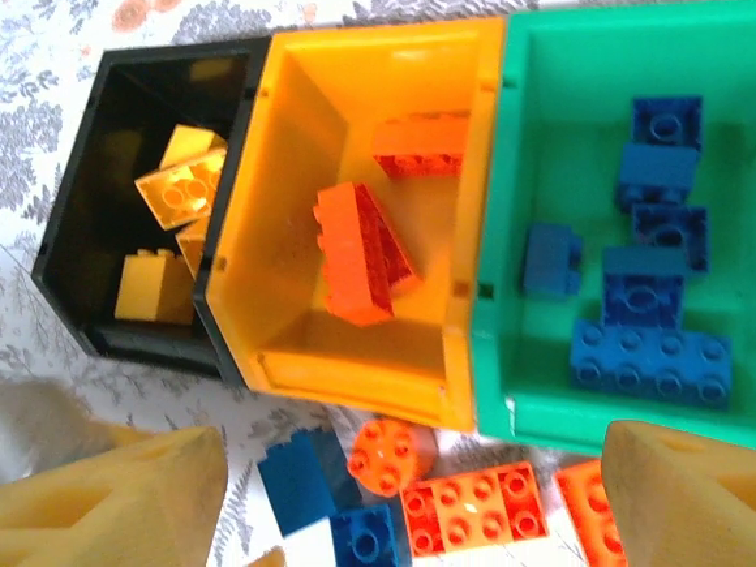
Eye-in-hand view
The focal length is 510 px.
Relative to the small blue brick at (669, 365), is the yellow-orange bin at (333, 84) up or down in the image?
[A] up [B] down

A

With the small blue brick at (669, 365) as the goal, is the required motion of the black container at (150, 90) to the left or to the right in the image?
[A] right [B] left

A

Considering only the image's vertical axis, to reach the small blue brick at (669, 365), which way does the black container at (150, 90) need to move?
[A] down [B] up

A

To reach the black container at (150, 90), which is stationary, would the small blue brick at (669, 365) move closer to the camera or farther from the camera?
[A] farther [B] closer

A

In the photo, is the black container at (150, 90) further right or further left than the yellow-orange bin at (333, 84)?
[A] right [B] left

B

